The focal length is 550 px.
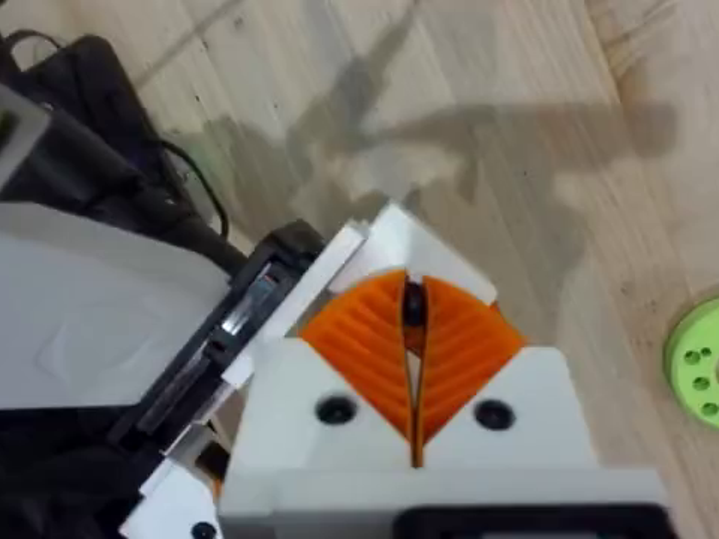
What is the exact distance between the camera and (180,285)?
0.164 m

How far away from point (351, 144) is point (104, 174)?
0.181 metres

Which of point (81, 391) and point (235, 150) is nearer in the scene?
point (81, 391)

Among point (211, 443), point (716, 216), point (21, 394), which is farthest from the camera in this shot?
point (716, 216)

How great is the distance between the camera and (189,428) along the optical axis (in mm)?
220

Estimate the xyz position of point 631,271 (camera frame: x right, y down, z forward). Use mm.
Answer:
(165, 1, 321)

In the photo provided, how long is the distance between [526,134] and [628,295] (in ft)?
0.384

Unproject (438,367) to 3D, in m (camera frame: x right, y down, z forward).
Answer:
(0.019, 0.023, 0.130)

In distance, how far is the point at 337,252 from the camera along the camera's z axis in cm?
17.8

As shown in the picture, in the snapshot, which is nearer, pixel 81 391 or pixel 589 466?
pixel 589 466

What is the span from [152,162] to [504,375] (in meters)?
0.291

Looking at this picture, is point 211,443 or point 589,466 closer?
point 589,466

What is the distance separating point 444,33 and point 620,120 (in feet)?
0.371

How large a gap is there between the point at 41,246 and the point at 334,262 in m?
0.082

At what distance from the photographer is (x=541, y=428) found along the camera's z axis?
0.354 ft

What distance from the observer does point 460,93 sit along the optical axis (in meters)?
0.318

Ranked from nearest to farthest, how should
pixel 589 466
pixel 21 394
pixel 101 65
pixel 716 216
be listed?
pixel 589 466 → pixel 21 394 → pixel 716 216 → pixel 101 65

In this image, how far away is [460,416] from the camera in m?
0.113

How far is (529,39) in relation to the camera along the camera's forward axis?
0.303 metres

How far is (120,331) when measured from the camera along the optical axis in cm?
15.5

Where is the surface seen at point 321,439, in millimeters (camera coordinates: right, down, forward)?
(-7, 33, 109)

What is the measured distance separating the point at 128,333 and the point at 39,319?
0.026 m

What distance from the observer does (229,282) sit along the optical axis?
0.182 metres
